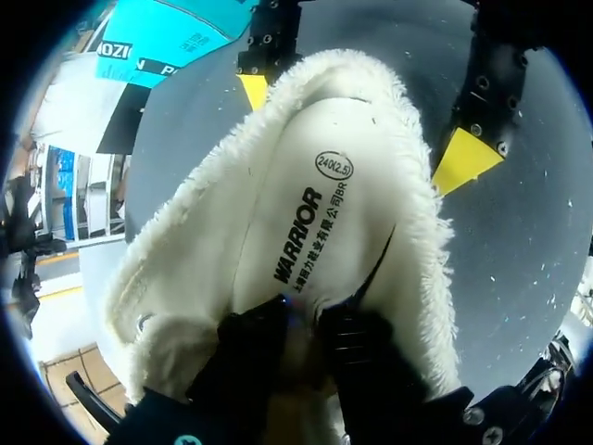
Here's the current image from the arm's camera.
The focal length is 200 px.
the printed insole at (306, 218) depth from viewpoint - 9 centimetres
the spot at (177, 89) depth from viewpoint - 17 centimetres
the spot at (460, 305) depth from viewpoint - 8 centimetres
